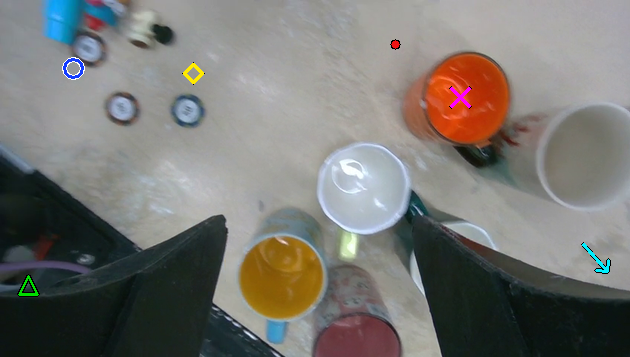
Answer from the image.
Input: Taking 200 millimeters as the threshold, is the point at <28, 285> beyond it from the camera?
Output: Yes.
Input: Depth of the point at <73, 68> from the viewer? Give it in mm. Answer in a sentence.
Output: The distance between the lens and the point at <73, 68> is 377 millimeters.
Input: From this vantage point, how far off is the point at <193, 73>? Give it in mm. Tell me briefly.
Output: The point at <193, 73> sits 382 millimeters from the camera.
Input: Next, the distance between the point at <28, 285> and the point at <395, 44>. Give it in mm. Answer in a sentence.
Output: Taking depth into account, the point at <28, 285> and the point at <395, 44> are 544 millimeters apart.
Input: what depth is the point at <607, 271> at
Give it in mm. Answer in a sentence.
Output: Seen from the camera, the point at <607, 271> lies at a depth of 429 millimeters.
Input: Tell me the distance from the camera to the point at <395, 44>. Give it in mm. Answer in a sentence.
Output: The z-distance from the camera to the point at <395, 44> is 384 millimeters.
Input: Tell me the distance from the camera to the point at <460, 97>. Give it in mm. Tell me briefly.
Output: The point at <460, 97> sits 382 millimeters from the camera.
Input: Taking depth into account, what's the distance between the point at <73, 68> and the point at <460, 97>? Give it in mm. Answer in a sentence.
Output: The point at <73, 68> and the point at <460, 97> sit about 461 millimeters from each other.
